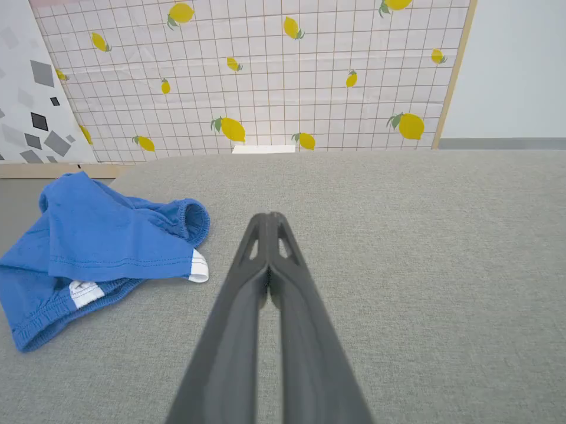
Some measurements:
the spot at pixel (61, 43) camera depth - 794 mm
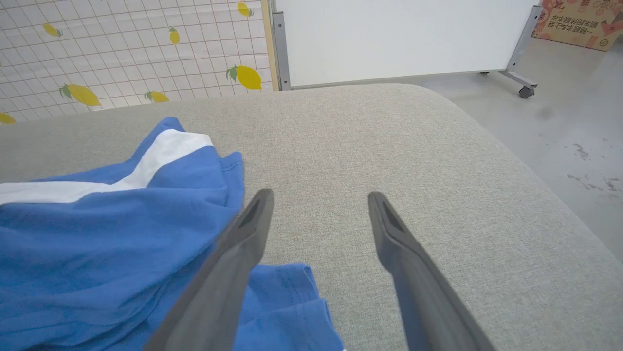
the spot at pixel (409, 118) camera depth - 360 mm
